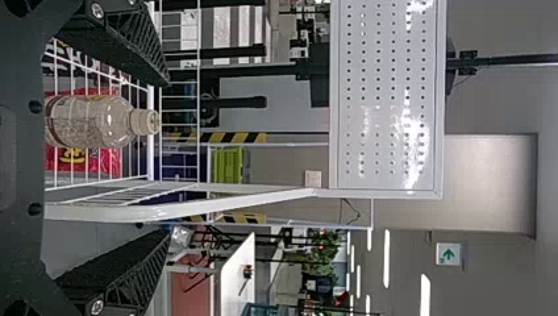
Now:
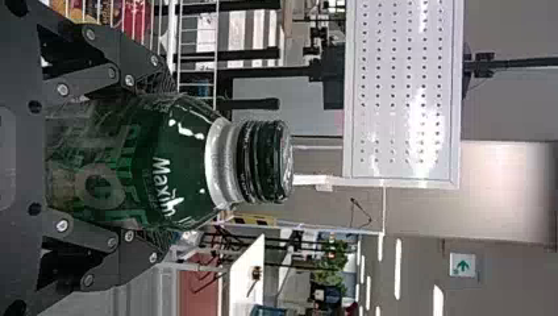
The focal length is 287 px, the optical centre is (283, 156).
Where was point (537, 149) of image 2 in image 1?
[518, 142]
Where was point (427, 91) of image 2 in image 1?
[411, 102]
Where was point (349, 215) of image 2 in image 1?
[338, 211]
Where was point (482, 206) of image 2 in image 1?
[466, 198]
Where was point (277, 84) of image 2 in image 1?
[264, 83]
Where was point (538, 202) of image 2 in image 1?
[519, 193]
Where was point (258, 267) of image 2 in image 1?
[249, 266]
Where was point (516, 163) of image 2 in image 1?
[497, 157]
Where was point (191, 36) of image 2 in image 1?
[174, 32]
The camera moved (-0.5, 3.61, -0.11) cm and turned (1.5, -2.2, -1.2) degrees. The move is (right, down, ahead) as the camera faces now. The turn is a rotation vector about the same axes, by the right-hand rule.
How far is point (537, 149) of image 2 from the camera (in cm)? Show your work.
In image 1: (518, 142)
Lens distortion: small
Corrected for the turn = (518, 142) rotated by (-1.5, 2.2, 1.2) degrees = (537, 154)
Disparity in y = 154 − 149 = 5 px, too small to triangulate
Estimated depth ≈ 188.9 cm
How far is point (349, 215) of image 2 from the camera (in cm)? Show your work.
In image 1: (338, 211)
Lens distortion: small
Corrected for the turn = (338, 211) rotated by (-1.5, 2.2, 1.2) degrees = (349, 221)
Disparity in y = 221 − 215 = 6 px, too small to triangulate
Estimated depth ≈ 209.1 cm
